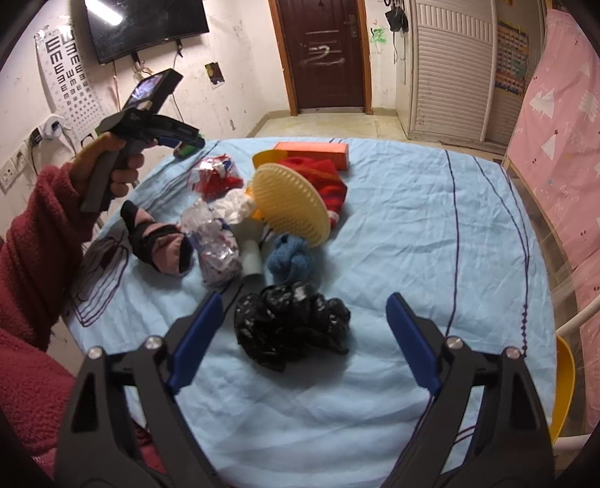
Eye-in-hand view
Q: Depth of the red packet at pixel (218, 176) from the viewer? Tell me briefly.
A: It's 25.5 centimetres away.
Q: How far into the scene is the dark glove at pixel (158, 240), counting from the camera? Tell me briefly.
A: Looks like 17.5 centimetres.
Q: what is distance of the crumpled black plastic bag at pixel (293, 323) to the camera
Tell me briefly.
A: About 11.8 centimetres.
Q: Given the orange box at pixel (315, 150) and the red cloth at pixel (330, 184), return the one farther from the camera. Tell me briefly.
A: My answer is the orange box.
Q: distance from the yellow round brush at pixel (289, 205) to the dark glove at pixel (158, 240)? Tell me briefly.
A: Best guess: 12.1 centimetres.
Q: Along the viewing direction, how far away is the spot at (366, 101)? Tell me briefly.
A: Roughly 207.8 centimetres.
Q: From this vantage point, how far off is the yellow round brush at pixel (289, 205)? Tell me briefly.
A: Around 17.2 centimetres.
Q: Is the blue sock ball at pixel (291, 261) at less than 7.1 centimetres from the camera? (Y/N)
A: N
